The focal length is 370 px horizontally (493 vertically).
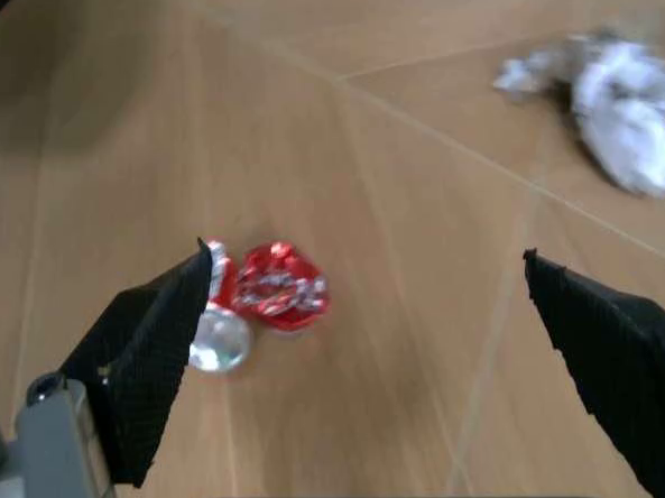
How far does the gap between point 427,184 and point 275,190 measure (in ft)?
0.44

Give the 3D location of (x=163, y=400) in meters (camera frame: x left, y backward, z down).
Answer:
(0.040, -0.084, 0.027)

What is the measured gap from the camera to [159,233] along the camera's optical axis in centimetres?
30.3

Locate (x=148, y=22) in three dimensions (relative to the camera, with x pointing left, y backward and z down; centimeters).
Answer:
(20.6, -39.9, -18.9)

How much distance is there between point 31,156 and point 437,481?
40.7cm

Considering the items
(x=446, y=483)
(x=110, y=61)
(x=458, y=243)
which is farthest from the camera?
(x=110, y=61)

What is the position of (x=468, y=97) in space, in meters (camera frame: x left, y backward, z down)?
(-0.134, -0.360, -0.113)

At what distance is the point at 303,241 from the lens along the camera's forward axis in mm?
300

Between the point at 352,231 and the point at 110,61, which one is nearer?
the point at 352,231

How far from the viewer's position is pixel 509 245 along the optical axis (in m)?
0.30

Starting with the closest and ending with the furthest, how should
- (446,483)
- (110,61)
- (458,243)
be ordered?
(446,483) < (458,243) < (110,61)

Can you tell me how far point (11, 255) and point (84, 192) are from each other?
0.07 metres

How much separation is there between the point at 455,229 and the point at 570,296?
8.40 inches

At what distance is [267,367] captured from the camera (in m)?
0.26

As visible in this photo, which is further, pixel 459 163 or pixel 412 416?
pixel 459 163

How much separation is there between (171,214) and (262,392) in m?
0.14

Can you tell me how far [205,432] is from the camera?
0.811ft

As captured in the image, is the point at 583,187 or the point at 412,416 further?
the point at 583,187

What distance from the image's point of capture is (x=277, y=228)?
305mm

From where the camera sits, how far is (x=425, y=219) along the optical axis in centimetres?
30.9

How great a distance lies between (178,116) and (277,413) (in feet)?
0.77

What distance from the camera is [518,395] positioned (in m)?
0.26

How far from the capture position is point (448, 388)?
0.847ft
